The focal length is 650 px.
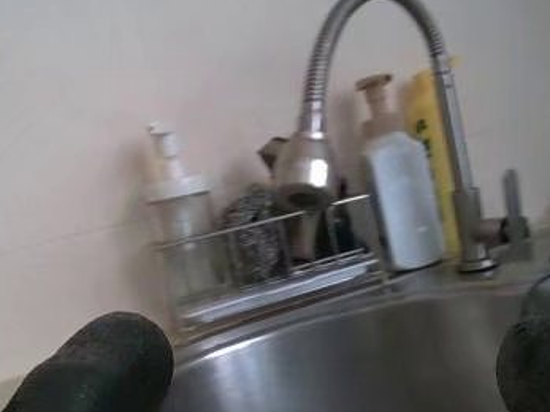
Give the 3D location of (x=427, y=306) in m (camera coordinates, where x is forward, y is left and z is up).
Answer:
(0.529, -0.127, -0.084)

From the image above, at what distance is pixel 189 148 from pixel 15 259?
18.6 cm

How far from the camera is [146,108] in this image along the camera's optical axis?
0.608 meters

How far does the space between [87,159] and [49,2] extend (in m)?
0.140

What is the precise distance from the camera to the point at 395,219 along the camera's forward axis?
0.611 meters

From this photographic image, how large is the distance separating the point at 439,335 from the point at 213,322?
193 millimetres

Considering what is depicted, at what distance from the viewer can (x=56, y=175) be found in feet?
1.924

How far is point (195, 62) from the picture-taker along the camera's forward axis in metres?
0.622

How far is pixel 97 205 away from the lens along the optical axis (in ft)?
1.950

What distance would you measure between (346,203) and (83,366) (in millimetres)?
526

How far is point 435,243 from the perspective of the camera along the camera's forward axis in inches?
24.13

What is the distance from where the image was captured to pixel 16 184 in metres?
0.578

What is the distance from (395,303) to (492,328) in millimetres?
83

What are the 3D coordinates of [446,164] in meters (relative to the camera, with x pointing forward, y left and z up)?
(0.639, -0.170, 0.041)

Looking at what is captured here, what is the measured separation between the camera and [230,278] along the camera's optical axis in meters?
0.580

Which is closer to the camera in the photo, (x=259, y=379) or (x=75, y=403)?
(x=75, y=403)

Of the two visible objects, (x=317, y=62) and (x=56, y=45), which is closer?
(x=317, y=62)

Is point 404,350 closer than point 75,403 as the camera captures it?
No

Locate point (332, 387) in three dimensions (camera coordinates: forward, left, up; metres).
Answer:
(0.533, -0.048, -0.154)

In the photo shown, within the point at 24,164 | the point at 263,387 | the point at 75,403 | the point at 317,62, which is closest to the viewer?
the point at 75,403

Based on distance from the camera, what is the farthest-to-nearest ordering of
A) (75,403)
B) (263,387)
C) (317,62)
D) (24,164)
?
(24,164) > (263,387) > (317,62) > (75,403)

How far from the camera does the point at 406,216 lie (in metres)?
0.611

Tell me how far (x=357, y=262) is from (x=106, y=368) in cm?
52.2
